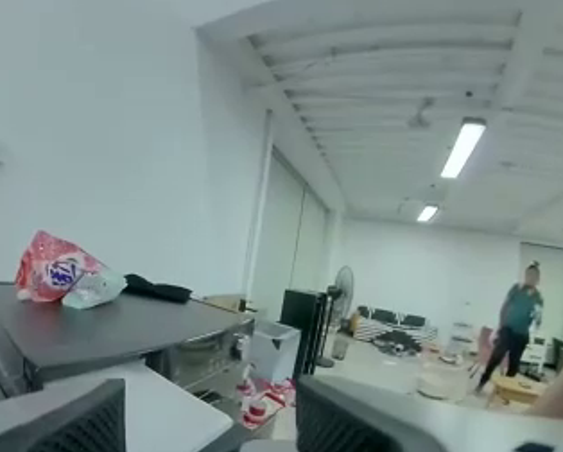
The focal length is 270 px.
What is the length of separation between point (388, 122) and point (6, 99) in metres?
3.079

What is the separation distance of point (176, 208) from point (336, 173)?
3.303 metres

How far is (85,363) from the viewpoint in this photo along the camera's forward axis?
0.264m

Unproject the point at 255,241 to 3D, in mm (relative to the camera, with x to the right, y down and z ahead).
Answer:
(-226, 135, 2390)

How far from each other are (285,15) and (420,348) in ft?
18.225

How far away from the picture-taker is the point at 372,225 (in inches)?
215.86

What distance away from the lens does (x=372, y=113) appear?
2.698 m

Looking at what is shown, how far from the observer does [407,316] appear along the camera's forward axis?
5.102m

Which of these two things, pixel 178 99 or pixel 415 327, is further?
pixel 415 327

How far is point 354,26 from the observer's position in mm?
1717

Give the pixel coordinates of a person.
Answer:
(519,321)

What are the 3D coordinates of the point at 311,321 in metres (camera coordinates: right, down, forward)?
(0.325, 0.975, 2.718)

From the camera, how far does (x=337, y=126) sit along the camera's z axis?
10.012 ft

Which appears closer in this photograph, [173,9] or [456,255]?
[173,9]

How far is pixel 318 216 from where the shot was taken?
15.927 feet

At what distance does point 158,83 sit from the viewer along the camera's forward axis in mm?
1256

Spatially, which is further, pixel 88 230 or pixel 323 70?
pixel 323 70

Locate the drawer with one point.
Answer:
(174,413)

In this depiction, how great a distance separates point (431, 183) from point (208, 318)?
4.248 meters
